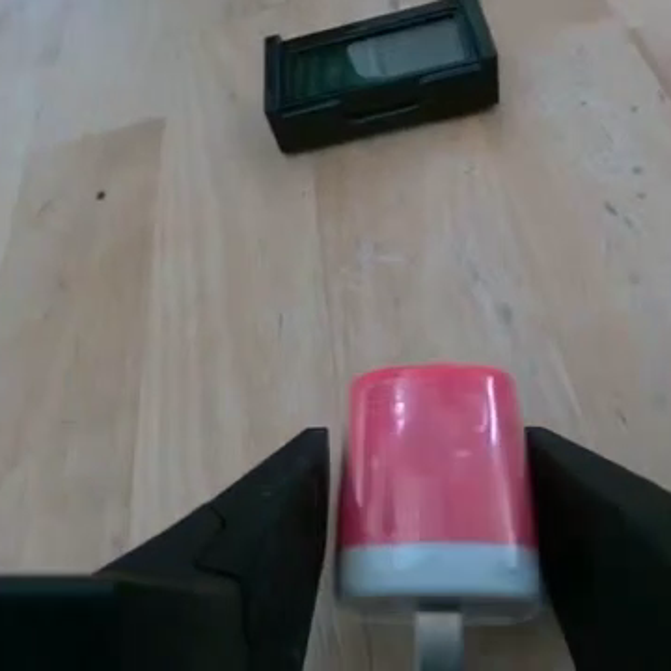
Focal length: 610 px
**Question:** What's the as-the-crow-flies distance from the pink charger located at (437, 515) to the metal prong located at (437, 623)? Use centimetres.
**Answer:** 1.5 cm.

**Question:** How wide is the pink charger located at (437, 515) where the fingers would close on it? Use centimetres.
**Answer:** 2.6 cm.

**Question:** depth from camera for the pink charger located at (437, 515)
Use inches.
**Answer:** 3.2 in.

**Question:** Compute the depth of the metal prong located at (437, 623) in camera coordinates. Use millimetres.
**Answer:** 81 mm.

